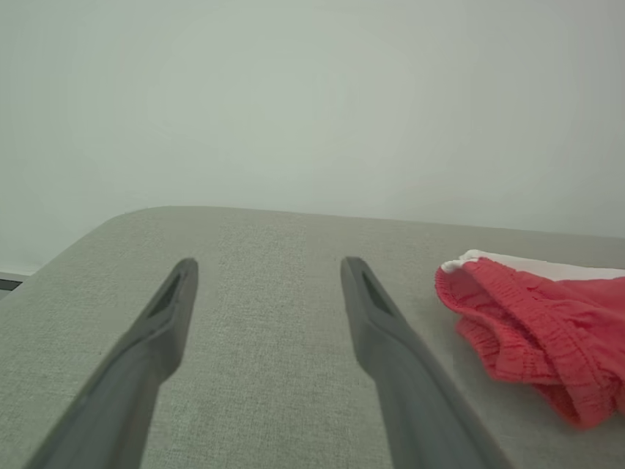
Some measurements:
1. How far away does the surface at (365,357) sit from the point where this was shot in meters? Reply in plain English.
The surface at (365,357) is at a depth of 0.089m.
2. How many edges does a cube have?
12 edges
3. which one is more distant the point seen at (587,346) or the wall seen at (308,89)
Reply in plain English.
Comparing how far the point seen at (587,346) and the wall seen at (308,89) are from the camera, the farther is the wall.
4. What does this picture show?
Two gray gripper fingers reach over a gray-green fabric-like surface, with a crumpled red and white piece of cloth at the right and a plain pale wall behind.
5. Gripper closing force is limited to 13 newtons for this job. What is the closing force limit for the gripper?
13 newtons
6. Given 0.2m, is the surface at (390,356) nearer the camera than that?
yes
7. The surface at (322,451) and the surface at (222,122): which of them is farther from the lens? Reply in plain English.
Between the surface at (322,451) and the surface at (222,122), the more distant from the lens is the surface at (222,122).
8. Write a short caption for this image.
A gripper approaches a crumpled red cloth on a padded-looking surface.
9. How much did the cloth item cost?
I can't tell its price from the photo.
